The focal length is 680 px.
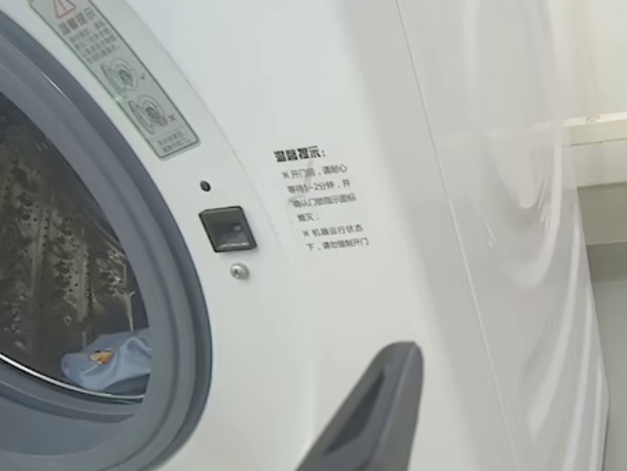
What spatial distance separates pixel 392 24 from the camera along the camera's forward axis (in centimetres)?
28.0

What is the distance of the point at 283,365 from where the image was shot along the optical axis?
1.211 ft

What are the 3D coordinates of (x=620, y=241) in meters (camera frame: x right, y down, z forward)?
(0.450, 0.008, 0.933)

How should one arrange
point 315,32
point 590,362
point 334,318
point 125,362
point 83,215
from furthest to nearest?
point 83,215 → point 590,362 → point 125,362 → point 334,318 → point 315,32

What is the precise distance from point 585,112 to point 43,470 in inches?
33.66

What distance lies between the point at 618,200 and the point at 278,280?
0.872 meters

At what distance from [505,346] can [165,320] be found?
0.183m

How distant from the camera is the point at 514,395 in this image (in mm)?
391

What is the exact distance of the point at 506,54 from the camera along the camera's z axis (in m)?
0.422

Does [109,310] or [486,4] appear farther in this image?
[109,310]

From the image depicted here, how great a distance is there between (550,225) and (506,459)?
0.211 meters

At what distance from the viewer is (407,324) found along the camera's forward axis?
30.2cm

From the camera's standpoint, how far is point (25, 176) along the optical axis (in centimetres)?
73.9

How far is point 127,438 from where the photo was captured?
0.450 m

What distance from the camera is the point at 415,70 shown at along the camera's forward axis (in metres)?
0.295

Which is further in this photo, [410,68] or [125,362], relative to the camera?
[125,362]

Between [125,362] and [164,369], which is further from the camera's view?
[125,362]

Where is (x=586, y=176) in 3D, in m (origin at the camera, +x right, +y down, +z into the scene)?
(0.449, -0.101, 1.067)

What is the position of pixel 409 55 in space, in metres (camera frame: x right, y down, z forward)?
(0.040, -0.077, 0.292)

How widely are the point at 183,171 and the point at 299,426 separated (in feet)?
0.480

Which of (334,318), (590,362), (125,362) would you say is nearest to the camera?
(334,318)

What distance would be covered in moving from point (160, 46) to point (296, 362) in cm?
16.1

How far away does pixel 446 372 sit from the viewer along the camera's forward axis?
30.8 centimetres
